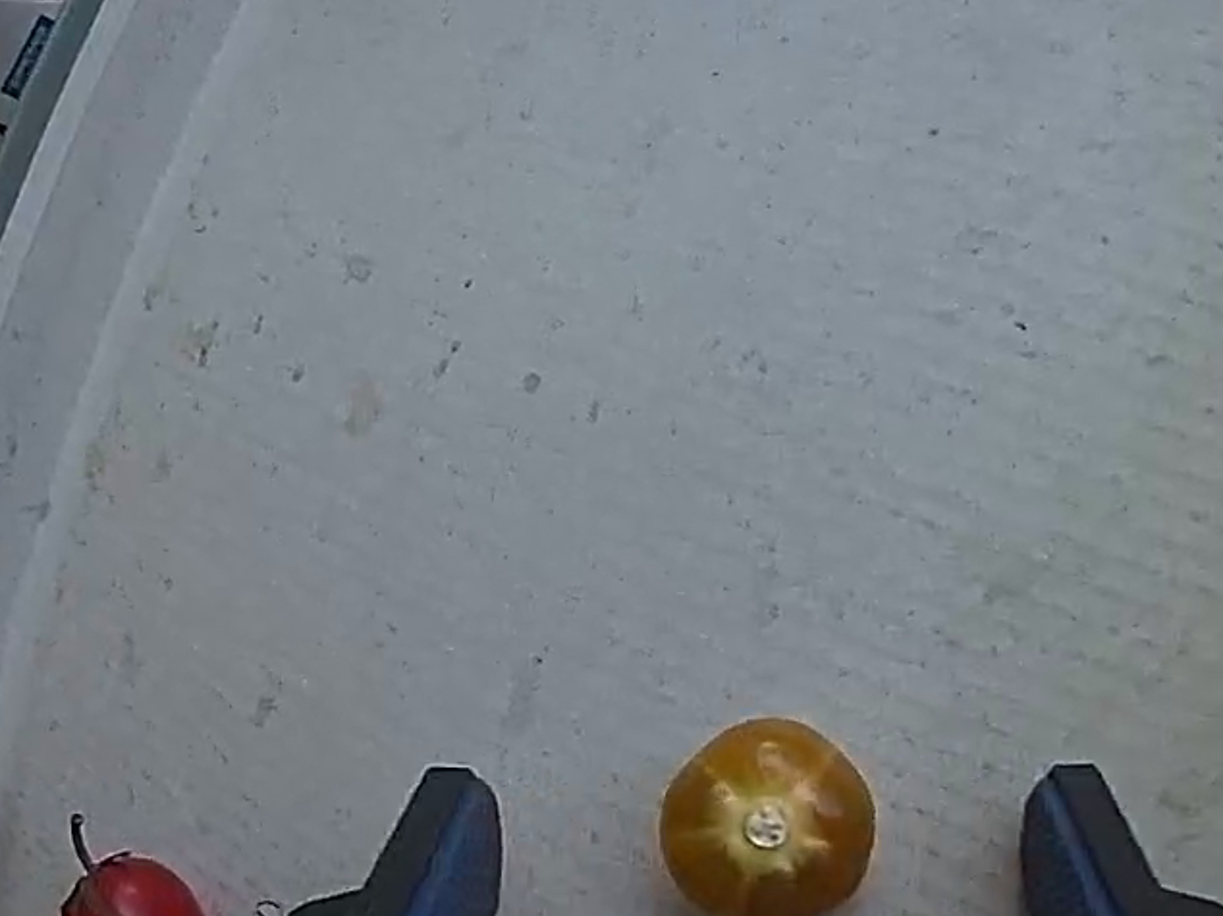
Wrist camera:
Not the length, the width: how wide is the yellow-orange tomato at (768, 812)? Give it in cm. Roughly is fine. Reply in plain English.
Best guess: 2cm.
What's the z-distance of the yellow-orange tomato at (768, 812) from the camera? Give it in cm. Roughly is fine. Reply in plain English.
It's 12cm away.
